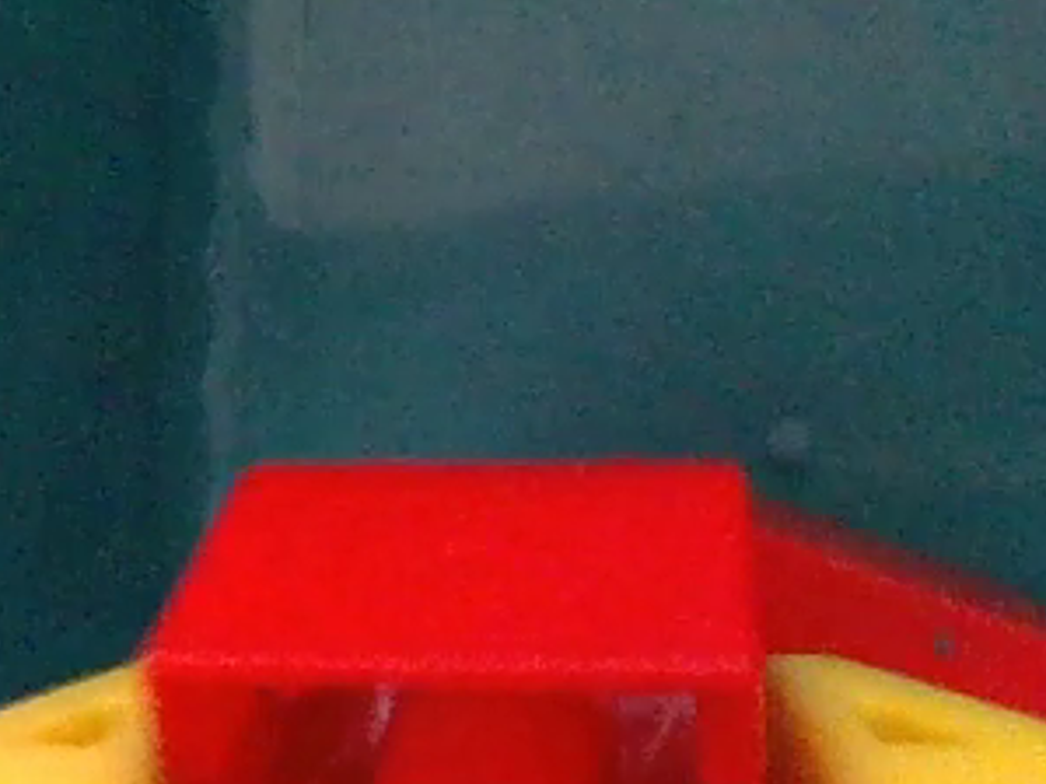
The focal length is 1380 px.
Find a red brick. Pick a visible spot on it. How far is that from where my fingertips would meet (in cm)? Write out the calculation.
Where the fingertips would meet: at (496, 727), depth ≈ 9.3 cm
Red brick: at (456, 719), depth ≈ 7.7 cm
Ahead = object depth - fingertip depth = 7.7 - 9.3 = -1.6 cm
Right of the fingertips ≈ -0.2 cm
Down from the fingertips ≈ -0.7 cm
Distance = √(ahead² + right² + down²) = √((-1.6)² + (-0.2)² + (-0.7)²) = 1.8 cm
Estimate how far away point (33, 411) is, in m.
0.132
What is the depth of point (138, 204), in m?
0.153
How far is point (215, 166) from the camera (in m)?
0.166
